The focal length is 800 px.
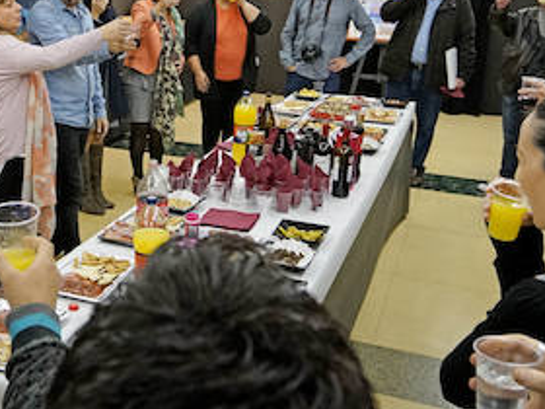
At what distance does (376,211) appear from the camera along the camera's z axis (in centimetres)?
428

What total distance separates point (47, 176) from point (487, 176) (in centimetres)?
429

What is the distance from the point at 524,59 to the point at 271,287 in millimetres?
5383

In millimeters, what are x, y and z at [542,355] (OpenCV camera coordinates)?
(413, 237, 1359)

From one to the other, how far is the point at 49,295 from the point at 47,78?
2.92 m

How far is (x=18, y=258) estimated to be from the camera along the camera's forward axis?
163cm

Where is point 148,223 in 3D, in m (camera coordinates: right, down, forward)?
(-0.44, 0.07, 2.80)

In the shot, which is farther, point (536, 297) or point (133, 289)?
point (536, 297)

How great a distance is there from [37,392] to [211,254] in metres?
0.45

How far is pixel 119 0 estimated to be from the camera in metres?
8.26

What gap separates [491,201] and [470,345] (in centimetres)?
69

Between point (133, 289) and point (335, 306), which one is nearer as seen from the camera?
point (133, 289)

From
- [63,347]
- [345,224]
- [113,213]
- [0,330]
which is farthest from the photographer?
[113,213]

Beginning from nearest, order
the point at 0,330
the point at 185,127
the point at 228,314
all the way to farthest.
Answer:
1. the point at 228,314
2. the point at 0,330
3. the point at 185,127

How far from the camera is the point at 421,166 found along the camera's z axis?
257 inches

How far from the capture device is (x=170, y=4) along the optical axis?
5313 millimetres

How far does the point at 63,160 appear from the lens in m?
3.98

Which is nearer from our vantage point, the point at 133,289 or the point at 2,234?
the point at 133,289

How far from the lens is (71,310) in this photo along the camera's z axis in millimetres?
2252

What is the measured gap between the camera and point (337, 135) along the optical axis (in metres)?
4.05

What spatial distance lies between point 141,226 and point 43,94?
113cm

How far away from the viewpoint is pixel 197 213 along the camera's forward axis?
10.2 ft

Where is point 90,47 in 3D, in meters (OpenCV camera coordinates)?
(-0.79, -0.68, 3.41)
